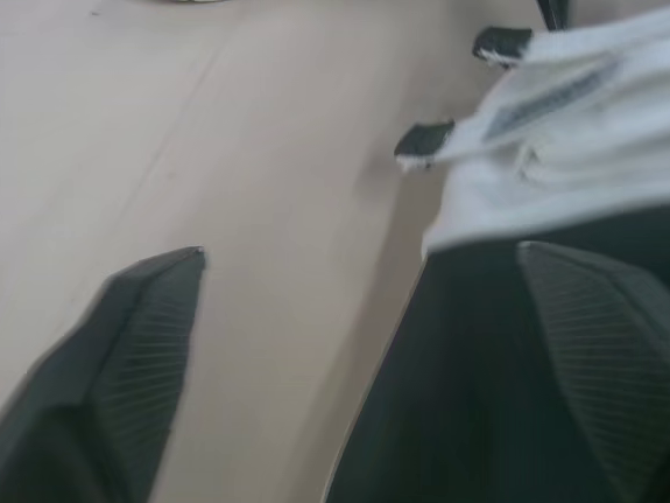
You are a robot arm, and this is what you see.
The spot at (615, 90) — depth in millimeters? Digits only. 130
please estimate depth for the spot at (210, 119)
Measure in millimeters. Digits only. 257
In terms of distance from the camera, does the spot at (615, 466) exceed the spot at (416, 102)? True or false? False.
Compute the depth of the spot at (578, 109) in camera coordinates. Measure in millimeters. Digits only. 135
How far does the spot at (596, 149) lie from the point of view of this shot in millimeters? Digits only. 130
In this picture, how far from the camera is the spot at (551, 20) in millimeters? Digits only. 195
Give the 3D distance separating the spot at (615, 466) and the spot at (210, 119). Measure in millimeters. Digits only. 243
